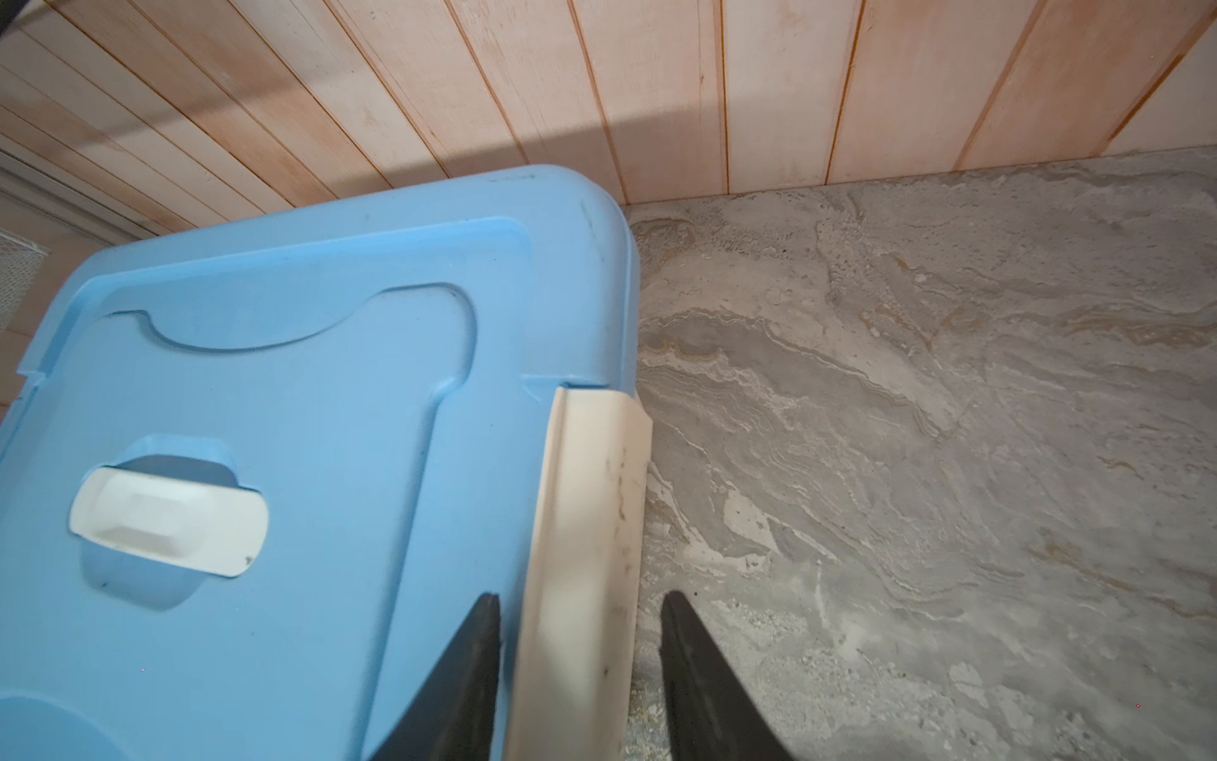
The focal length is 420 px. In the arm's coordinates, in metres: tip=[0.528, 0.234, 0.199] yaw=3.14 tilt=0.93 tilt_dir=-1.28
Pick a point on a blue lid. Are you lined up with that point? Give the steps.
Blue lid: pixel (331, 355)
Where the gripper would land if it went straight down: (573, 615)
Offset right in the image ≈ -0.090 m
Offset up in the image ≈ 0.075 m
Image right, in the arm's axes = (cos(yaw), sin(yaw)) = (cos(3.14), sin(3.14)) = (-1.000, 0.002)
Image up, in the arm's axes = (-sin(yaw), cos(yaw)) = (-0.002, -1.000)
Move = offset right · image right + offset up · image up = -0.090 · (-1.000, 0.002) + 0.075 · (-0.002, -1.000) = (0.090, -0.075) m
New position = tip + move = (0.528, 0.234) + (0.090, -0.075) = (0.618, 0.159) m
Length of the move = √(0.090² + (-0.075)²) = 0.117 m
Lined up (within 0.02 m)? 0.117 ≥ 0.02, so no
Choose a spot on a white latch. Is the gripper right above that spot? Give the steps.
White latch: pixel (187, 524)
Where the gripper would land if it went straight down: (573, 615)
Offset right in the image ≈ -0.136 m
Offset up in the image ≈ 0.023 m
Image right, in the arm's axes = (cos(yaw), sin(yaw)) = (cos(3.14), sin(3.14)) = (-1.000, 0.002)
Image up, in the arm's axes = (-sin(yaw), cos(yaw)) = (-0.002, -1.000)
Move = offset right · image right + offset up · image up = -0.136 · (-1.000, 0.002) + 0.023 · (-0.002, -1.000) = (0.136, -0.023) m
New position = tip + move = (0.528, 0.234) + (0.136, -0.023) = (0.664, 0.211) m
Length of the move = √(0.136² + (-0.023)²) = 0.138 m
Lined up (within 0.02 m)? 0.138 ≥ 0.02, so no
